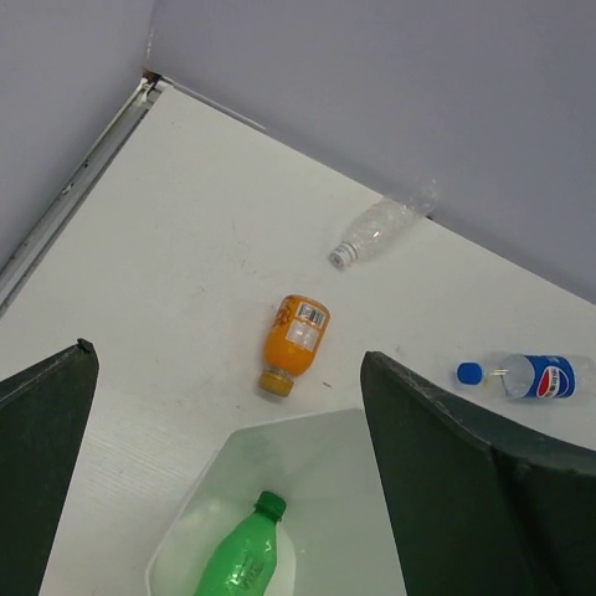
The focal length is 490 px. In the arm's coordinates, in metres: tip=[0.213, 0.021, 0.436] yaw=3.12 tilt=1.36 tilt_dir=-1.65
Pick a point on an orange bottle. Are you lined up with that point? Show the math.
Orange bottle: pixel (302, 317)
Where the gripper would land if lowered straight down: (129, 492)
Error right in the picture ≈ 0.174 m
Error up in the picture ≈ 0.198 m
Picture right, in the arm's axes = (cos(yaw), sin(yaw)) = (cos(3.12), sin(3.12)) = (-1.000, 0.022)
Picture up, in the arm's axes = (-sin(yaw), cos(yaw)) = (-0.022, -1.000)
Move = error right × picture right + error up × picture up = 0.174 × (-1.000, 0.022) + 0.198 × (-0.022, -1.000) = (-0.178, -0.194) m
Target = tip + move = (0.213, 0.021) + (-0.178, -0.194) = (0.035, -0.173) m
Length of the move = √((-0.178)² + (-0.194)²) = 0.263 m
Lined up (within 0.02 m)? 0.263 ≥ 0.02, so no
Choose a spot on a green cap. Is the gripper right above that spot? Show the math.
Green cap: pixel (268, 503)
Where the gripper would land if lowered straight down: (129, 492)
Error right in the picture ≈ 0.137 m
Error up in the picture ≈ -0.008 m
Picture right, in the arm's axes = (cos(yaw), sin(yaw)) = (cos(3.12), sin(3.12)) = (-1.000, 0.022)
Picture up, in the arm's axes = (-sin(yaw), cos(yaw)) = (-0.022, -1.000)
Move = error right × picture right + error up × picture up = 0.137 × (-1.000, 0.022) + (-0.008) × (-0.022, -1.000) = (-0.137, 0.011) m
Target = tip + move = (0.213, 0.021) + (-0.137, 0.011) = (0.076, 0.032) m
Length of the move = √((-0.137)² + 0.011²) = 0.137 m
Lined up (within 0.02 m)? 0.137 ≥ 0.02, so no
